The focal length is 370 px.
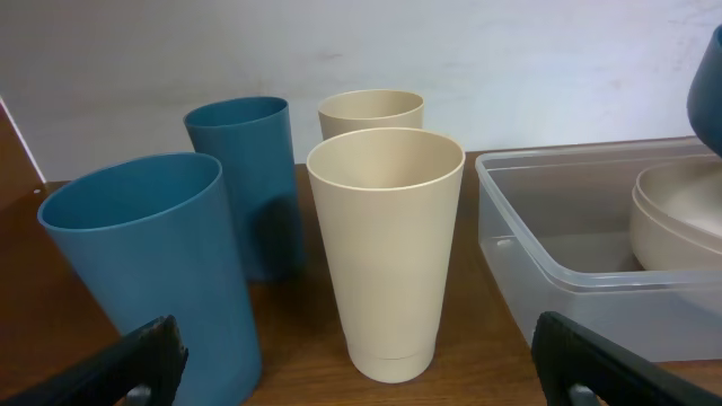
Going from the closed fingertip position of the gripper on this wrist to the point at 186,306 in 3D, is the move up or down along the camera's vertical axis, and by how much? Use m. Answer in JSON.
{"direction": "down", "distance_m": 0.021}

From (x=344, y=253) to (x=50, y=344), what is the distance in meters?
0.308

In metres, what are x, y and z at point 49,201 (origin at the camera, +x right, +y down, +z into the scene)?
(-0.159, -0.001, 0.184)

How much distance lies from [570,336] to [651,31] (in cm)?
66.9

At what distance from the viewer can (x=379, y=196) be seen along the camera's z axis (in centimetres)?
17.5

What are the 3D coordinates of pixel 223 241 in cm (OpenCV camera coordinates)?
(-7.8, 2.1, 20.5)

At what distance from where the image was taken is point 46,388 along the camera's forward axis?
0.197 ft

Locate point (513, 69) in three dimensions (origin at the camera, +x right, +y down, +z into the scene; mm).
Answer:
(235, -209, 564)

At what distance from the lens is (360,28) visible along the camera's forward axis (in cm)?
53.0

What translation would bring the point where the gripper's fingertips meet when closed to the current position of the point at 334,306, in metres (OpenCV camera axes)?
(-0.025, 0.061, 0.244)

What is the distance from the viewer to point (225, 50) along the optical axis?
0.538m

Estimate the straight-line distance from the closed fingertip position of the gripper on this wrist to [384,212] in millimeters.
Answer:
90

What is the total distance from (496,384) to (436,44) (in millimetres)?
462

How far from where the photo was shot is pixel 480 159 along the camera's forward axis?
35.8cm

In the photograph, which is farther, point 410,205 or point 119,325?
point 119,325

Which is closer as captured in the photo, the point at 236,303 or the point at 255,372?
the point at 236,303

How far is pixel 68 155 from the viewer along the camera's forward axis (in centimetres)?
61.3

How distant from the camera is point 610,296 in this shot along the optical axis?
0.703 feet

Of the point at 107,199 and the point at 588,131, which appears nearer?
the point at 107,199

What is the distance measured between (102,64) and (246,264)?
1.389ft

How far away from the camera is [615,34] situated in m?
0.543

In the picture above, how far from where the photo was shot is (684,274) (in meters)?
0.216

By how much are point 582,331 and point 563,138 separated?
25.06 inches

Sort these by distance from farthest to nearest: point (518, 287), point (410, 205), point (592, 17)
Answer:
1. point (592, 17)
2. point (518, 287)
3. point (410, 205)

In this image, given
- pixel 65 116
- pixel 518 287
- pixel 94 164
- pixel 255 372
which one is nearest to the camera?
pixel 255 372

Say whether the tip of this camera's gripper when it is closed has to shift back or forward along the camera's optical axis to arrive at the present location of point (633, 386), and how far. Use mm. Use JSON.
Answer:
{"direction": "back", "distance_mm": 33}
